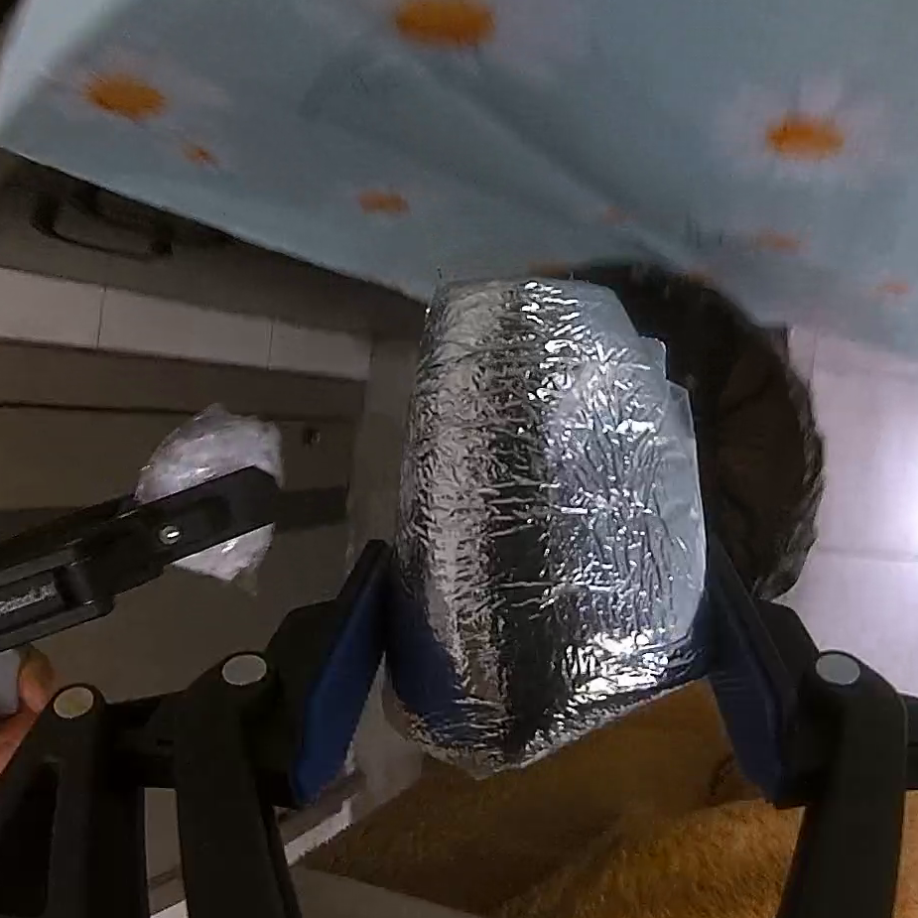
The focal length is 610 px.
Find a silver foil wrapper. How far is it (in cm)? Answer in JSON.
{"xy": [551, 507], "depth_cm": 9.1}
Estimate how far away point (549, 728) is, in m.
0.082
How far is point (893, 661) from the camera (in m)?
0.736
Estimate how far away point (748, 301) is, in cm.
36.0
